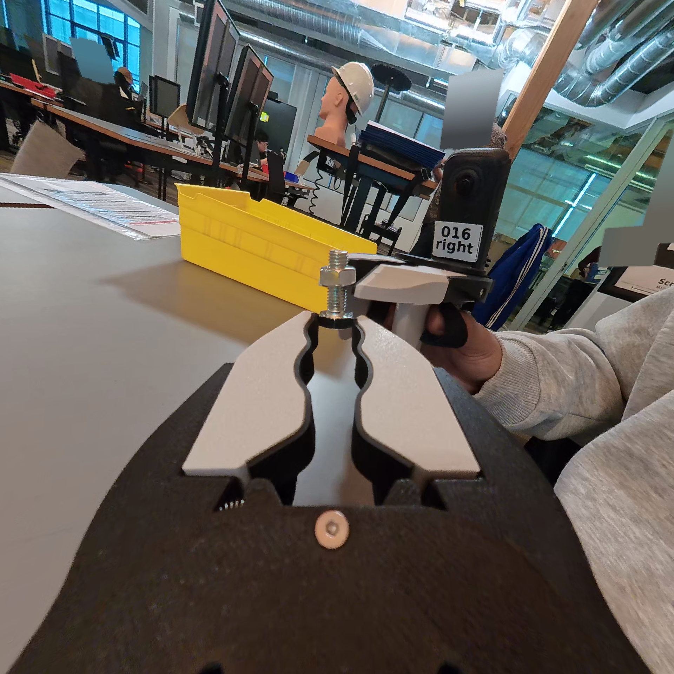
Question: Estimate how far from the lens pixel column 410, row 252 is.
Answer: From where the picture was taken, pixel column 410, row 252 is about 1.98 m away.

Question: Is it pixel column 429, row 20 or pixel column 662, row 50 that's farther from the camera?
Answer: Checking pixel column 429, row 20 against pixel column 662, row 50, the farther from the camera turns out to be pixel column 429, row 20.

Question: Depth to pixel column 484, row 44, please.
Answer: By my estimate, pixel column 484, row 44 is 3.15 m from the camera.

